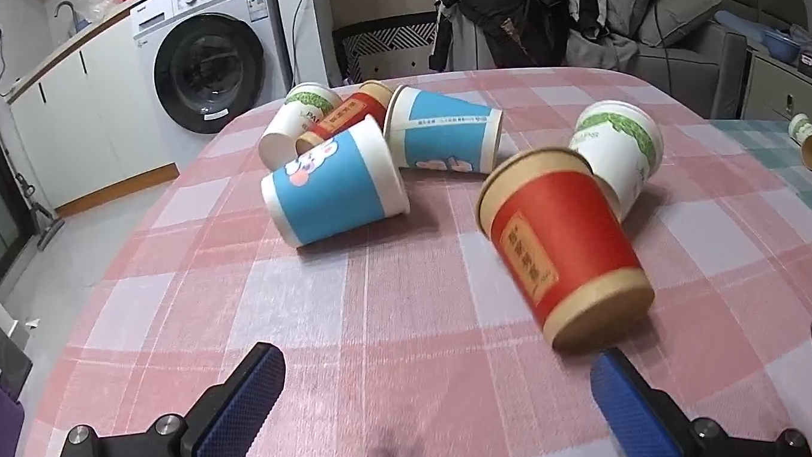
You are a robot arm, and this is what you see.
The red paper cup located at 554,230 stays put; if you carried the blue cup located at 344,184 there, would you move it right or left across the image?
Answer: right
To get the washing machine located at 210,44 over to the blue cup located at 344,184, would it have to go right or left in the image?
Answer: right
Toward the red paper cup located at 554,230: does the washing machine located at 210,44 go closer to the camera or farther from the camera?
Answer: closer
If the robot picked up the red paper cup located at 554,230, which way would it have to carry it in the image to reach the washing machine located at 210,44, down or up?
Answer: up
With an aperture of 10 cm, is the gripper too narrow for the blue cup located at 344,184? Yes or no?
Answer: no
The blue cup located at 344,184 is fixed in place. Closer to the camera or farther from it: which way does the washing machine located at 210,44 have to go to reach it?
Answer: closer
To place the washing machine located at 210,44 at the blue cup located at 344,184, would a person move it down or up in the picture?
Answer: down
